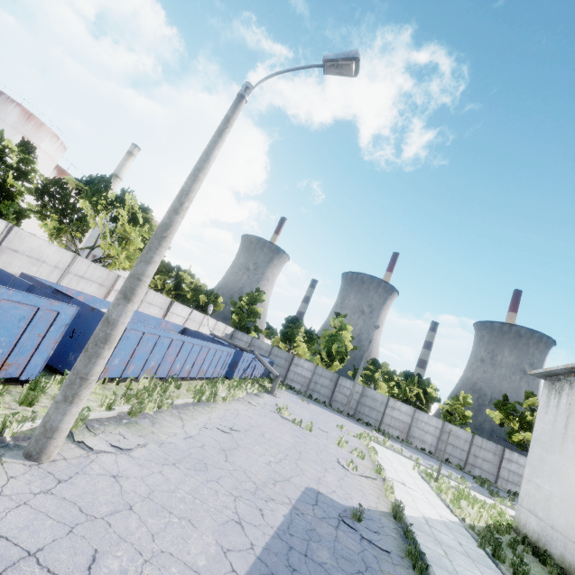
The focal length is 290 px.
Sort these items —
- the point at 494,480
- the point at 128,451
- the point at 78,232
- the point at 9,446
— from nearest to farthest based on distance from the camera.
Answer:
the point at 9,446 → the point at 128,451 → the point at 78,232 → the point at 494,480

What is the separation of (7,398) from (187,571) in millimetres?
5710

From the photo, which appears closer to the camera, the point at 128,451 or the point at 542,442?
the point at 128,451

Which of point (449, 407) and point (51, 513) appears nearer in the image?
point (51, 513)

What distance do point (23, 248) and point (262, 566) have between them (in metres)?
14.7

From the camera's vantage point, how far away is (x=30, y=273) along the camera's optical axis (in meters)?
13.0

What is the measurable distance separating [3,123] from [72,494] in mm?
46109

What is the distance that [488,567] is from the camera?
8978 millimetres

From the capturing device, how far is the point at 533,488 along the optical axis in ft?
46.2

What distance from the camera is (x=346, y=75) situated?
6967 mm

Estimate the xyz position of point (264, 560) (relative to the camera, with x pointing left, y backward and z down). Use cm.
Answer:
(42, -514, 485)

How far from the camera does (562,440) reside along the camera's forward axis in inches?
530

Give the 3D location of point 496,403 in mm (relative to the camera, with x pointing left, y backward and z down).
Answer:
(-24737, -34211, 13838)

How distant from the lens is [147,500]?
210 inches

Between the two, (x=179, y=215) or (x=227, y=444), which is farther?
(x=227, y=444)

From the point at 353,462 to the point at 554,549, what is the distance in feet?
28.3

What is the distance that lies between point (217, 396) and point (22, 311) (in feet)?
30.1

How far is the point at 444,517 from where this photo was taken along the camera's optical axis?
38.7 feet

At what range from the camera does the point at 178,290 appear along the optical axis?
81.2 ft

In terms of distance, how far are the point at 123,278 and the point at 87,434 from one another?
43.9 feet

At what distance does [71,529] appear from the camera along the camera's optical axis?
162 inches

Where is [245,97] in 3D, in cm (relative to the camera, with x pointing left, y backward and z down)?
(102, -699, -458)

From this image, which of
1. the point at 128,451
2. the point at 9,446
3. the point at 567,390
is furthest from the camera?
the point at 567,390
